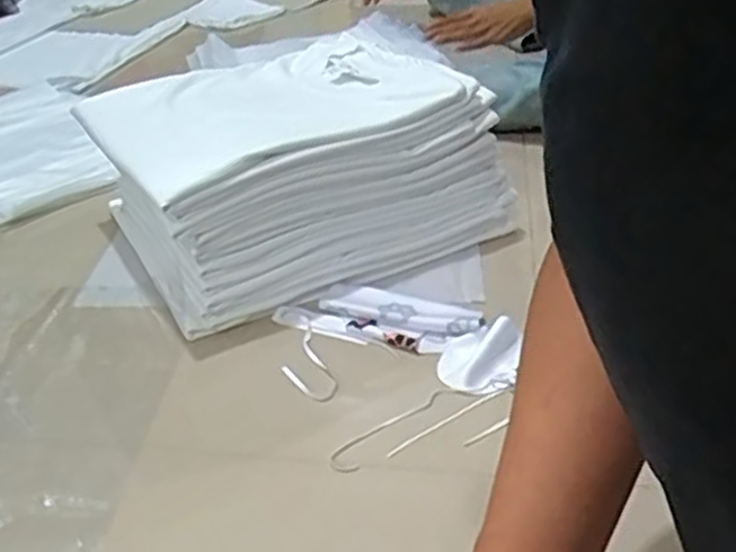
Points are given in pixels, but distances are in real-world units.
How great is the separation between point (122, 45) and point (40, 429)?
42.25 inches

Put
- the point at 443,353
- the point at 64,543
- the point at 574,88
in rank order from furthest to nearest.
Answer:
the point at 574,88, the point at 443,353, the point at 64,543

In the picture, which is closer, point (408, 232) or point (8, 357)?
point (8, 357)

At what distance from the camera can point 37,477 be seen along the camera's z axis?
59.2 cm

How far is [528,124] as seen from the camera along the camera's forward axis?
1.04 metres

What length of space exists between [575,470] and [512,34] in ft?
3.16

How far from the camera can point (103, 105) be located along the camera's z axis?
0.84 m

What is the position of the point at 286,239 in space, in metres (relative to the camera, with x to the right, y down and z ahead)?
(-0.075, -0.034, 0.743)

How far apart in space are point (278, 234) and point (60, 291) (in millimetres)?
249

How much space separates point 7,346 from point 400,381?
14.29 inches

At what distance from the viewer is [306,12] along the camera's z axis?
5.533 feet

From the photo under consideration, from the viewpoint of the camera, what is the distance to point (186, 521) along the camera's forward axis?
0.56 metres

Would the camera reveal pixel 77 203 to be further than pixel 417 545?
Yes

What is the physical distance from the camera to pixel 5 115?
121.4 cm

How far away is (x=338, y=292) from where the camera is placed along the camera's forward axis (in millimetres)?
767

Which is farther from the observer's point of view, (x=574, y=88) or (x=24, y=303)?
(x=574, y=88)

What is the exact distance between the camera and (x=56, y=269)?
859 mm

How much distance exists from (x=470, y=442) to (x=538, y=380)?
8.83 inches

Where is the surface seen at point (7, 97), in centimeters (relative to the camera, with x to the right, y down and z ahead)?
(-58.2, -28.8, 127.4)

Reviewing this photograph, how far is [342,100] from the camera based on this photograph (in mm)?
806

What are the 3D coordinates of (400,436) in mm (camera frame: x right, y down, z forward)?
(25, 123, 620)

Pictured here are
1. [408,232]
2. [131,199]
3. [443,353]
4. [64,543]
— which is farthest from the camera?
[131,199]

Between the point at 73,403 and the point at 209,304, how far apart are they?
0.14 meters
